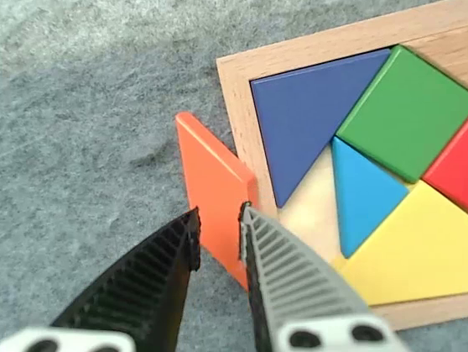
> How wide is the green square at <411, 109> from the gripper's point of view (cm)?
3.3 cm
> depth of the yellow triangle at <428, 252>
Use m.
0.140 m
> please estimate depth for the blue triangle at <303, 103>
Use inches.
5.0 in
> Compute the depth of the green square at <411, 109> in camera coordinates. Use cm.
12.6 cm
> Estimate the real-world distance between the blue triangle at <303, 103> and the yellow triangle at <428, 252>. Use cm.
7.2 cm
